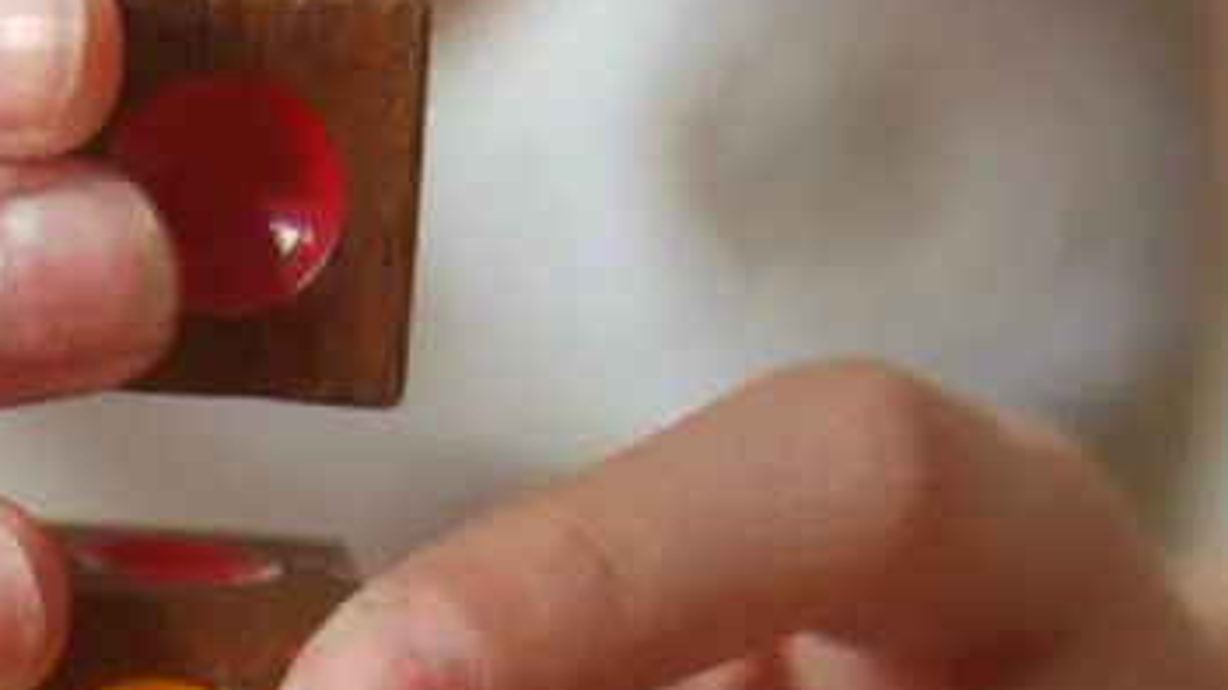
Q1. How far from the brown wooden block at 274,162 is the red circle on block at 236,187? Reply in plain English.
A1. About 0.003 m apart.

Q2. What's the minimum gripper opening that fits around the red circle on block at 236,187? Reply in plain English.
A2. It's about 0.014 m across.

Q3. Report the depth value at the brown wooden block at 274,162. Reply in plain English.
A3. Roughly 0.223 m from the viewpoint.

